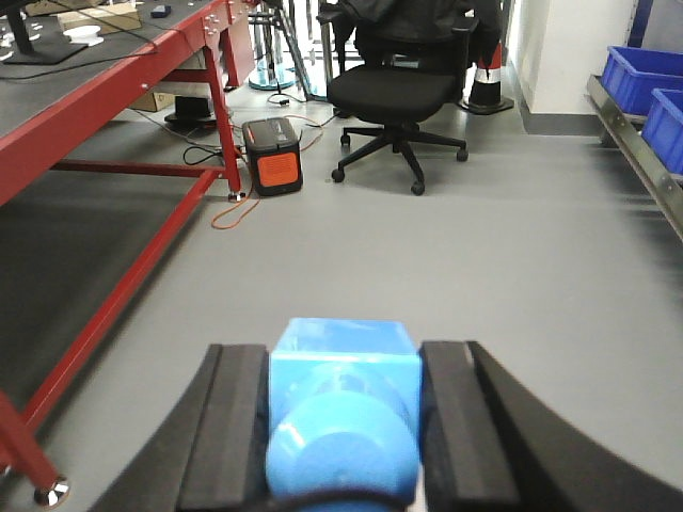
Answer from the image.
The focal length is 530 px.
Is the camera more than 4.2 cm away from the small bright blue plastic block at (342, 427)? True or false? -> True
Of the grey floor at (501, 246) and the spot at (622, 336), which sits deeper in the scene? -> grey floor at (501, 246)
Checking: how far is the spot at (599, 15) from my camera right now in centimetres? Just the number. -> 231
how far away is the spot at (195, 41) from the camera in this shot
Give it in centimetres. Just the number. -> 182
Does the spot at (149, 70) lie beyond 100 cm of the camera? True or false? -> True
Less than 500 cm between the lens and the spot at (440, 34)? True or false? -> True
